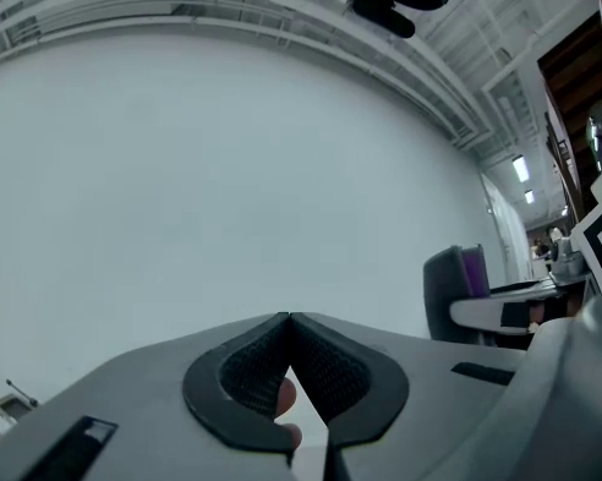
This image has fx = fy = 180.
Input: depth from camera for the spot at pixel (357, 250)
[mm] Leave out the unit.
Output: 693
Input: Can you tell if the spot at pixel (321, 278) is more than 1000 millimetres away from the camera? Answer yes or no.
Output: no
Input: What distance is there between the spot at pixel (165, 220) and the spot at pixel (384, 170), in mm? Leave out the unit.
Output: 1016
